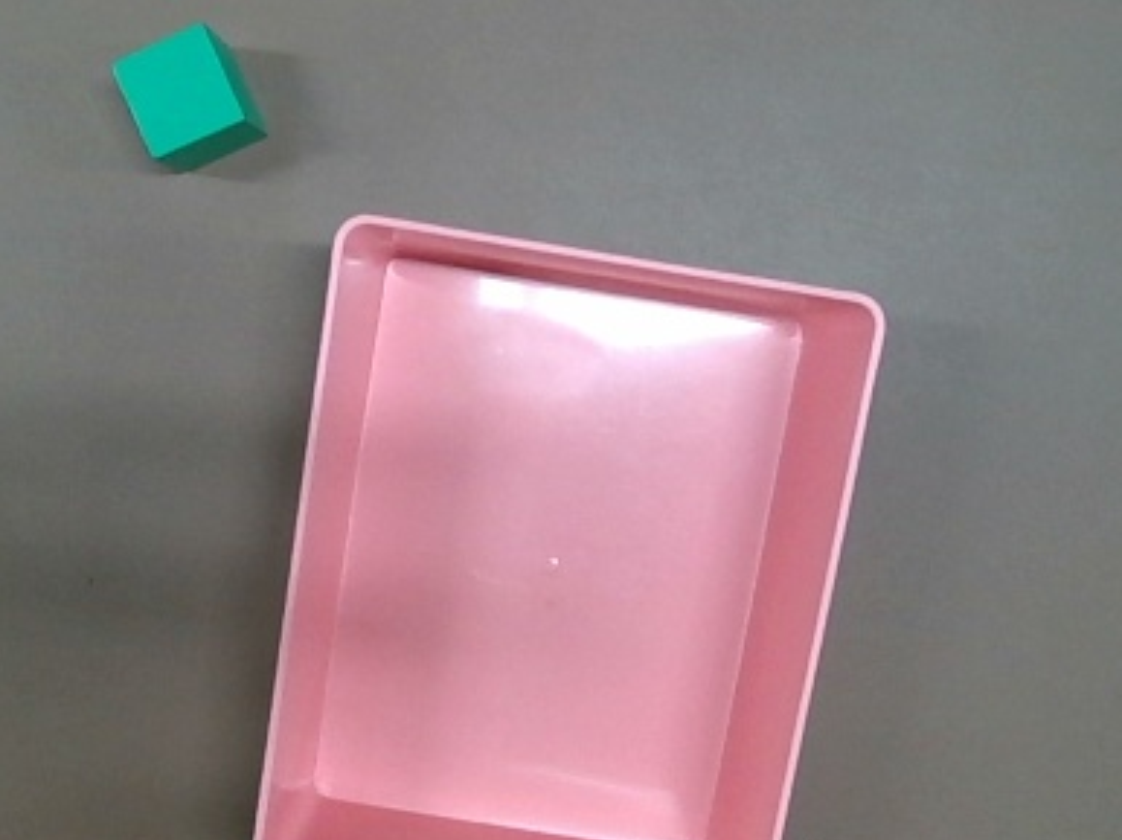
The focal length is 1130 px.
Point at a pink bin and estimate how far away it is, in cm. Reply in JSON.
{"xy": [309, 606], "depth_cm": 54.7}
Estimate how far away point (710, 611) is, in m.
0.605
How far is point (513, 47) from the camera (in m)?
0.573
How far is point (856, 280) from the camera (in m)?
0.583
